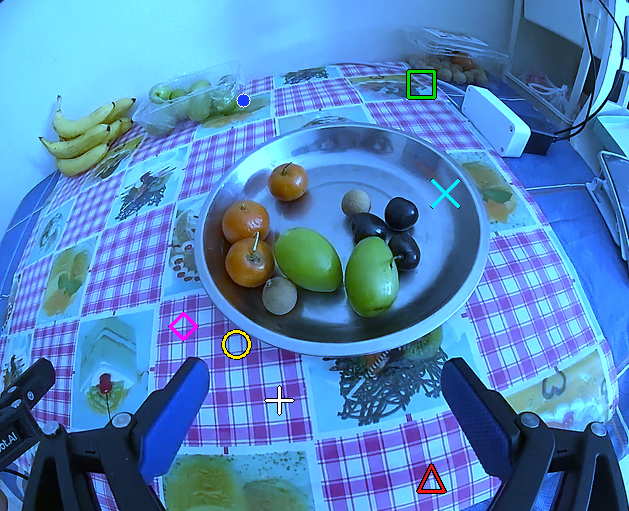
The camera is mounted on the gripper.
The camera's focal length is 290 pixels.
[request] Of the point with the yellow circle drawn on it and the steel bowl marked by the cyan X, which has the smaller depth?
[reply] point with the yellow circle drawn on it
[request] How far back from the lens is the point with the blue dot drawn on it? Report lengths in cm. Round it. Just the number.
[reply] 43
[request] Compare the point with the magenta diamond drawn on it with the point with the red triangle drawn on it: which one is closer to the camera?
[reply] point with the red triangle drawn on it
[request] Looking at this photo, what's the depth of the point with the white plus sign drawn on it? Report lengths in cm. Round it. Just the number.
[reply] 17
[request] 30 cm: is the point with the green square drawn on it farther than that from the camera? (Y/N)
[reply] Y
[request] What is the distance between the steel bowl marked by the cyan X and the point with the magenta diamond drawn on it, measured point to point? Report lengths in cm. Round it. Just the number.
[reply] 25
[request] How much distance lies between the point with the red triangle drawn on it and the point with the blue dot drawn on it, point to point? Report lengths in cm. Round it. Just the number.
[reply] 54
